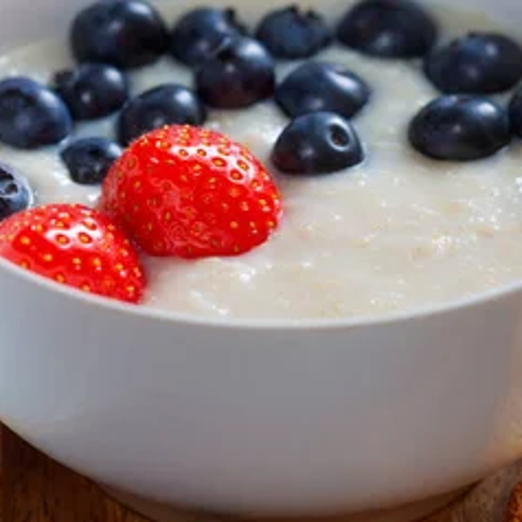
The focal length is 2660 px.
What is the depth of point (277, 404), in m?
0.361
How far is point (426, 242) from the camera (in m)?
0.387
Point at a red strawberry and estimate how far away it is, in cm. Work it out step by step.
Pixel: (191, 194)
Edge pixels: (106, 178), (279, 211)
Span in the image = √((279 - 106)² + (211 - 178)²) = 176 px
Actual span ≈ 2.6 cm
Distance = focal length · actual span / span in the image = 2660 · 2.6 / 176 = 39.3 cm
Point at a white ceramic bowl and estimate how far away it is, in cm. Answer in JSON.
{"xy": [288, 380], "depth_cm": 35.8}
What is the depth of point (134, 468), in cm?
37.7
